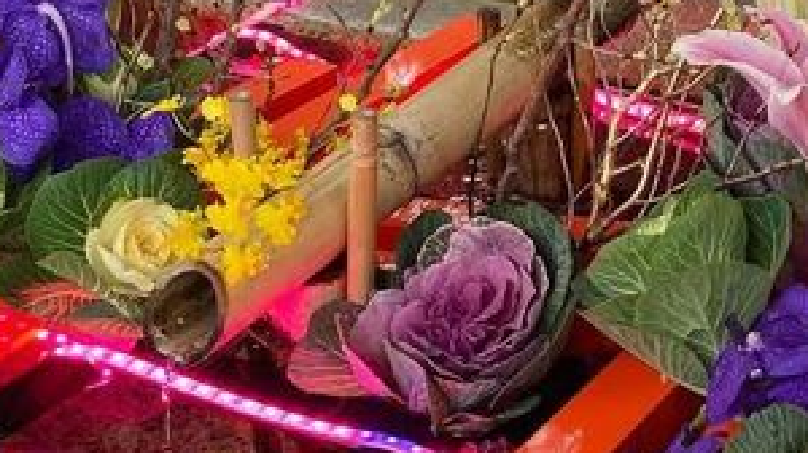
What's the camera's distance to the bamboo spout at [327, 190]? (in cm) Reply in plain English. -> Relative to the camera, the bamboo spout at [327, 190] sits at a depth of 177.5 cm.
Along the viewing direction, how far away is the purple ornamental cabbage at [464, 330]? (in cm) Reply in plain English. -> The camera sees the purple ornamental cabbage at [464, 330] at a depth of 167.7 cm.
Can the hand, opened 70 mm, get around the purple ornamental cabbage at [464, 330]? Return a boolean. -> false
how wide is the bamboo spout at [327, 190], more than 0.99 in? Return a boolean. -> true
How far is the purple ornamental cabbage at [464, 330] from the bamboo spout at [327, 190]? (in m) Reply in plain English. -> distance from the purple ornamental cabbage at [464, 330] to the bamboo spout at [327, 190] is roughly 0.176 m
